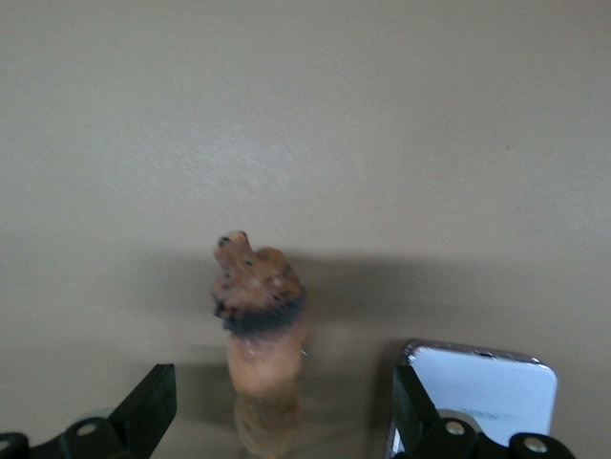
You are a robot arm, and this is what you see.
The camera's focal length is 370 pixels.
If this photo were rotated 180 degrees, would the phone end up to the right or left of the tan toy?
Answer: Left
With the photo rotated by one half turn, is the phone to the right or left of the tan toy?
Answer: Left
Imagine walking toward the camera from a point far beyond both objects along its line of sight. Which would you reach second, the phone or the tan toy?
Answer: The tan toy
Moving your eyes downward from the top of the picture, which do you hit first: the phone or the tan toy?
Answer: The tan toy
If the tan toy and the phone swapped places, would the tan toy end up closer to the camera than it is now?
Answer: No
